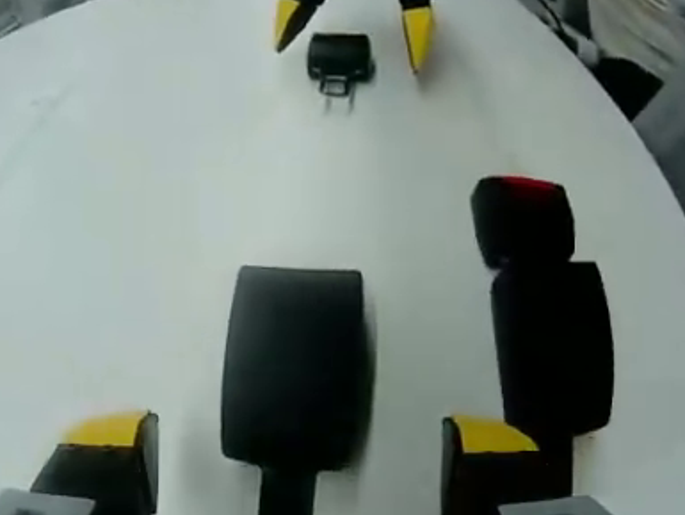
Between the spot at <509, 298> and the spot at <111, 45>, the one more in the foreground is the spot at <509, 298>.
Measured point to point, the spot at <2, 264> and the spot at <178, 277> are 5.1 inches apart.
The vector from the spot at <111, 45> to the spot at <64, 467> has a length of 18.0 inches.
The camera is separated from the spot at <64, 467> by 2.4 inches.
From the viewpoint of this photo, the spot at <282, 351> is 4.8 inches away.
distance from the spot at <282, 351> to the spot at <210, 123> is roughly 7.1 inches
